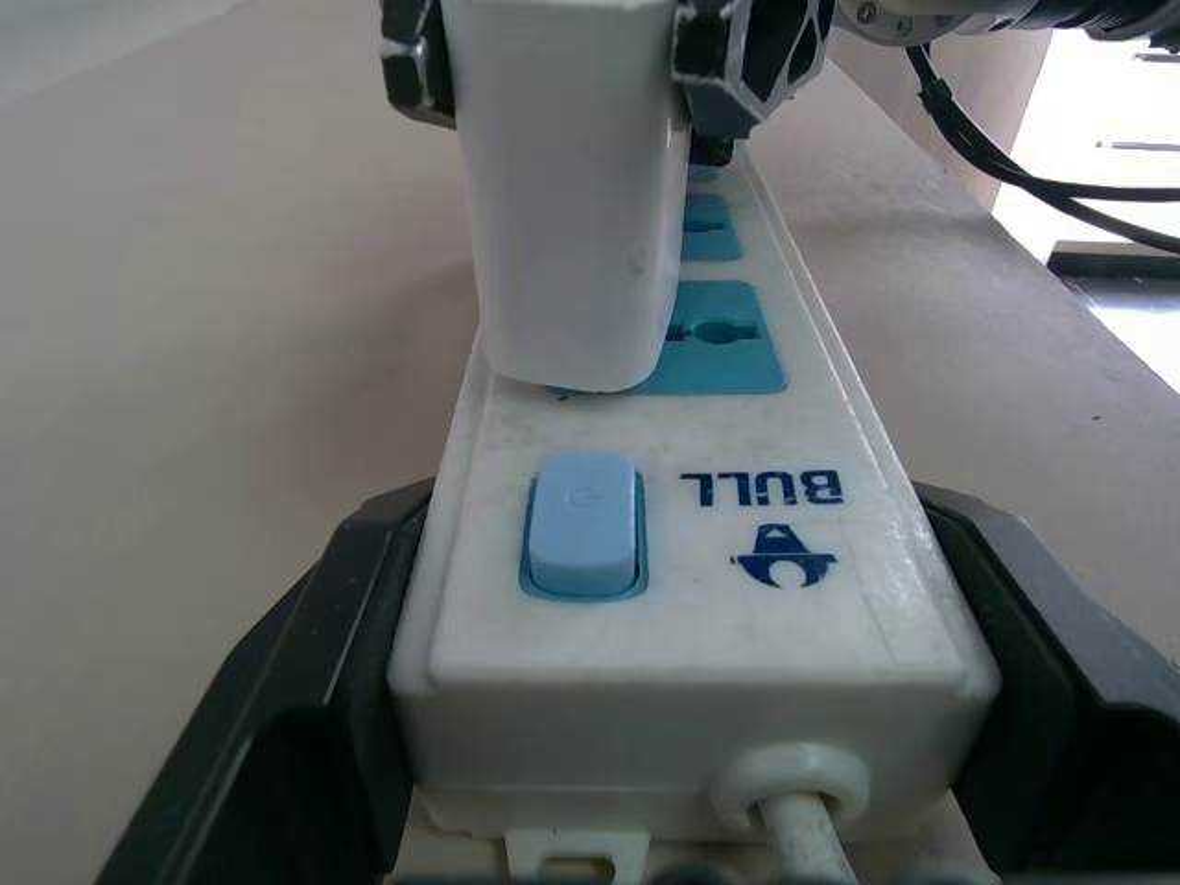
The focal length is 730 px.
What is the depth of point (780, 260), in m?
0.131
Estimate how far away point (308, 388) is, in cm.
15.5
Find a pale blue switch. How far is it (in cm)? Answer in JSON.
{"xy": [583, 530], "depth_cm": 7.3}
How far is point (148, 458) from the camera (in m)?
0.137
